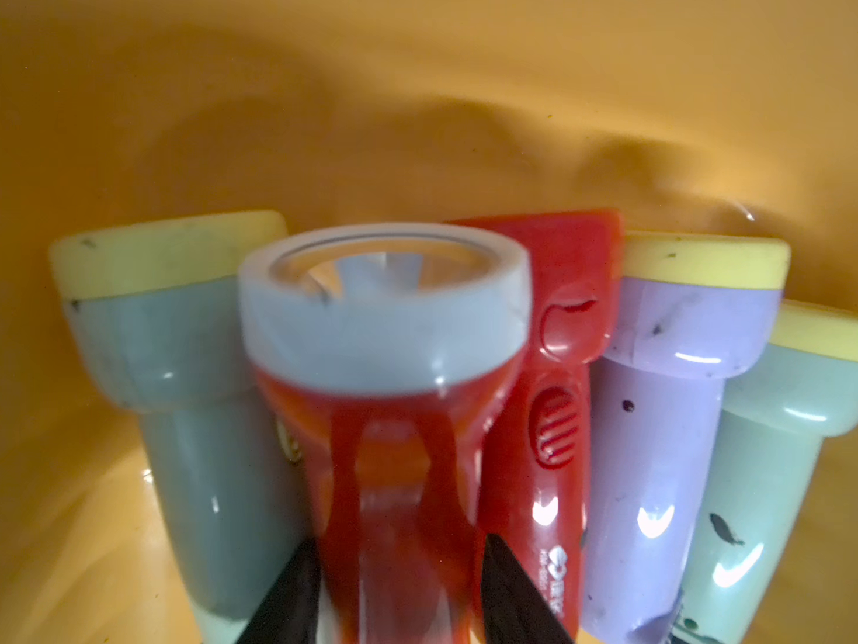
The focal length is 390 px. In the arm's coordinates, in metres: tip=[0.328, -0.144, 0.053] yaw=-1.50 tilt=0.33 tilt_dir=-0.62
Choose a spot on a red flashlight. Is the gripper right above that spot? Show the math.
Red flashlight: at (536, 445)
Where the gripper would land: (401, 540)
Gap right in the picture ≈ 0.031 m
Gap up in the picture ≈ 0.023 m
Picture right, in the arm's axes = (cos(yaw), sin(yaw)) = (cos(-1.50), sin(-1.50)) = (0.071, -0.997)
Picture up, in the arm's axes = (-sin(yaw), cos(yaw)) = (0.997, 0.071)
Move = gap right · picture right + gap up · picture up = 0.031 · (0.071, -0.997) + 0.023 · (0.997, 0.071) = (0.025, -0.029) m
Target = tip + move = (0.328, -0.144) + (0.025, -0.029) = (0.353, -0.173) m
Distance to move = √(0.025² + (-0.029)²) = 0.038 m
Lined up (within 0.02 m)? 0.038 ≥ 0.02, so no
